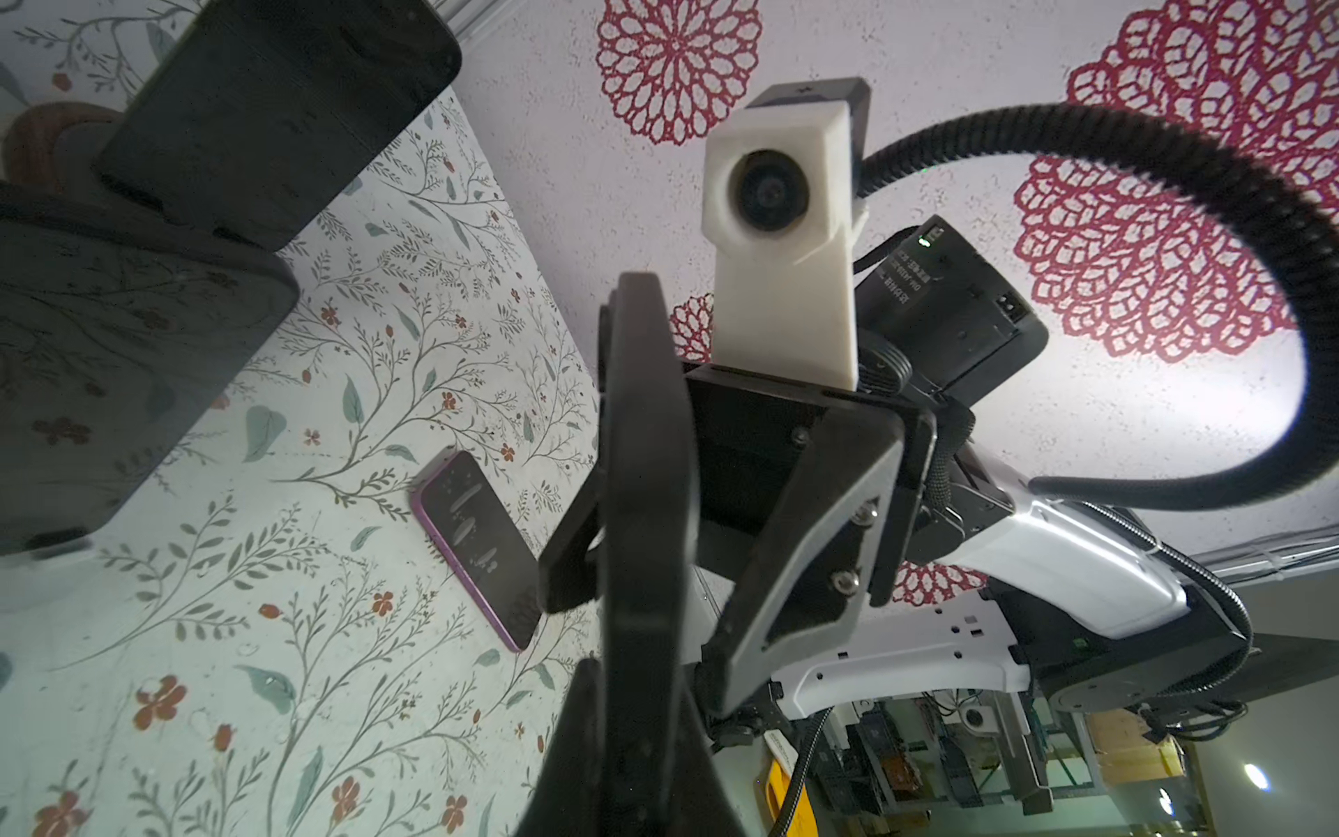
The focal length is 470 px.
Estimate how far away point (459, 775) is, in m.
0.29
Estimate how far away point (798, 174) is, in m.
0.12
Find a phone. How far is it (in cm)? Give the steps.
Position in the image: (457, 507)
Edges: (434, 473), (538, 620)
Size in the image = √((538 − 434)² + (620 − 473)²) = 180 px
Actual size ≈ 14.4 cm
Depth = focal length × actual size ÷ size in the image = 470 × 14.4 ÷ 180 = 37.6 cm
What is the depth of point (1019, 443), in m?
0.64
